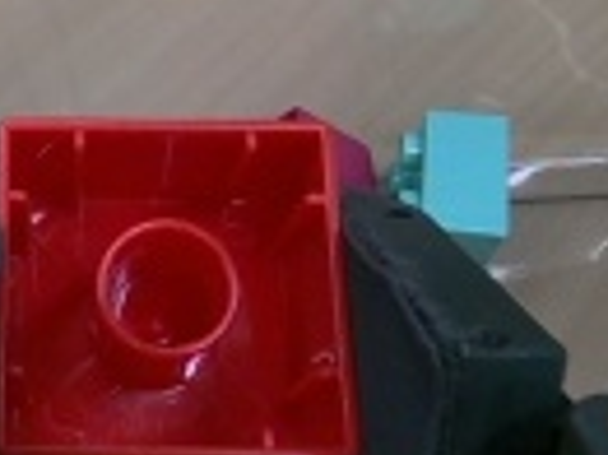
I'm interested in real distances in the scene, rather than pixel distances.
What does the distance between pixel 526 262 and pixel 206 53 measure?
10.1cm

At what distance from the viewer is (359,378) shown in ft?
0.31

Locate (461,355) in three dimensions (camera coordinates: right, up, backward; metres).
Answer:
(0.011, -0.009, -0.078)

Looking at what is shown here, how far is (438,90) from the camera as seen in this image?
0.27 meters

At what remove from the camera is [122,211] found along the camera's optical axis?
4.39 inches

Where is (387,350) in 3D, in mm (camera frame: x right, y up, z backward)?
(6, -10, -88)

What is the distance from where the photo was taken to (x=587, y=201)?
28.8 cm

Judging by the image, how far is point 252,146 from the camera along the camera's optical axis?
0.11 meters

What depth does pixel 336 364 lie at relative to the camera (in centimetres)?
9.5

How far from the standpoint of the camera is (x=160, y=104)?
253 millimetres

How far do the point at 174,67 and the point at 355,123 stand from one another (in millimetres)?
58

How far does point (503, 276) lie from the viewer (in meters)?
0.28

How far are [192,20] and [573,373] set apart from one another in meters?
0.13

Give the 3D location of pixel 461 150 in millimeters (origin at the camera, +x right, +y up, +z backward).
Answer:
(35, 18, -251)

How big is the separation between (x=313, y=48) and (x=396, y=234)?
6.04 inches

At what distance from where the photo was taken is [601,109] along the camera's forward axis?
0.30m
